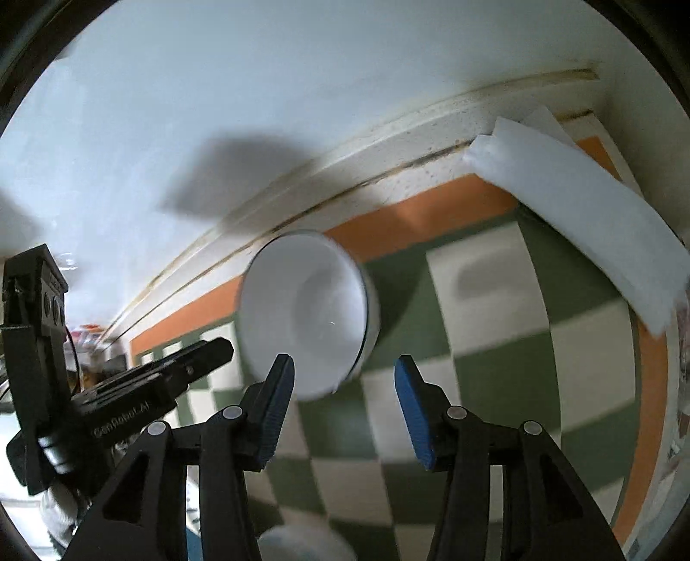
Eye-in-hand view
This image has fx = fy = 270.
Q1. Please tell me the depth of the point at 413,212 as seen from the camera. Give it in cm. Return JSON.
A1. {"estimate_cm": 19.4}

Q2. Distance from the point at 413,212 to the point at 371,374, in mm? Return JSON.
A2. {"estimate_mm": 130}

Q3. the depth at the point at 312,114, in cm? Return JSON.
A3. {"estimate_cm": 14.5}

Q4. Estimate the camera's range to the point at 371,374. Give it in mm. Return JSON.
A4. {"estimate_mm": 202}

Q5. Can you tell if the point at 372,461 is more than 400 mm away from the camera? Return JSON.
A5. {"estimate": false}

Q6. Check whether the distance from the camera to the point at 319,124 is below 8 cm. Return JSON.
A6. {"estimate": false}

